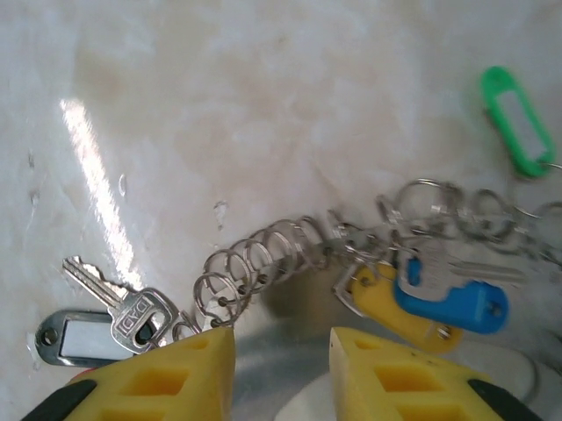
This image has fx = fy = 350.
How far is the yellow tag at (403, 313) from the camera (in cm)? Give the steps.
Real size ≈ 4.7 cm
Opposite edges: (358, 272), (446, 352)
Size in the image = √((446 - 358)² + (352 - 272)²) = 119 px
Distance = focal length · real size / size in the image = 350 · 4.7 / 119 = 13.8 cm
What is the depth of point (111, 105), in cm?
14.7
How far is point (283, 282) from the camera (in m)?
0.15
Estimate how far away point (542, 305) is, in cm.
14.4
